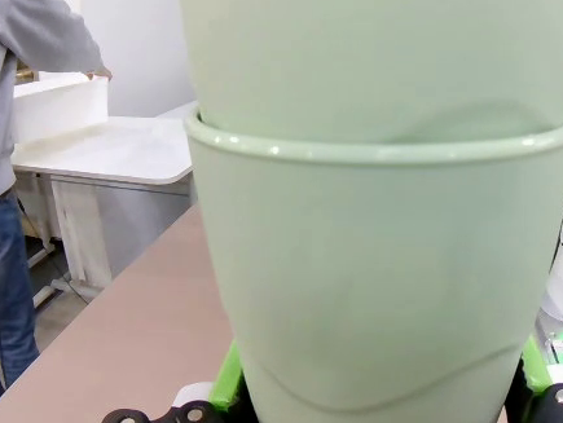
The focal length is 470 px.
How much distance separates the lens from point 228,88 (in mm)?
66

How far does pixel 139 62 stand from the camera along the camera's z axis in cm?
233.7

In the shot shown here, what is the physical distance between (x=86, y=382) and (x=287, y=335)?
0.49 metres

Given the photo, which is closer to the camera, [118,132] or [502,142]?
[502,142]

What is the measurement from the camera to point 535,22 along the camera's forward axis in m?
0.05

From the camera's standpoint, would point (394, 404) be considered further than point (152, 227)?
No

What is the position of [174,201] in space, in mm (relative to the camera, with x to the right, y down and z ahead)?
(-617, -56, 2651)

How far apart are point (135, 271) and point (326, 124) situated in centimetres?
69.0

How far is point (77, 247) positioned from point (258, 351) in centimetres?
227.4

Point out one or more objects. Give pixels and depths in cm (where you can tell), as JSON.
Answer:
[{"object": "basket", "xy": [55, 108]}, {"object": "white side table", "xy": [114, 150], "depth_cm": 133.6}]

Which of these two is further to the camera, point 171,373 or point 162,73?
point 162,73

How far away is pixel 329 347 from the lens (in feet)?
0.26

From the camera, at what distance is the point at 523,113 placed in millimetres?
59

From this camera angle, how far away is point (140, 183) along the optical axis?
1.13 metres

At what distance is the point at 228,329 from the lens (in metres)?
0.58

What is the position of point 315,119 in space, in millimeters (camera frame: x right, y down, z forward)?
(4, -12, 62)

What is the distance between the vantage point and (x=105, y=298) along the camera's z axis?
630mm

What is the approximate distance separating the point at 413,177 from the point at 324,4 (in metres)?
0.03
